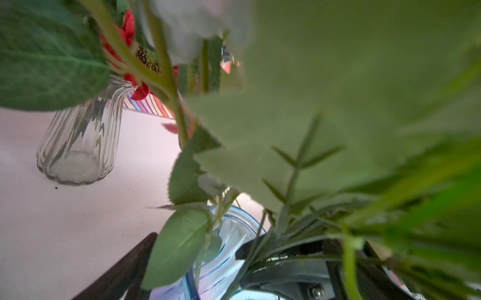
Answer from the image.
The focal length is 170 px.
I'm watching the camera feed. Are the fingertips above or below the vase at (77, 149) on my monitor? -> Below.
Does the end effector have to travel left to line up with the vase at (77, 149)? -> yes
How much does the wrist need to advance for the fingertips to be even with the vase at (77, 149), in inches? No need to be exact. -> 7 in forward.
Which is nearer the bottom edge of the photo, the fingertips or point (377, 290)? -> Point (377, 290).
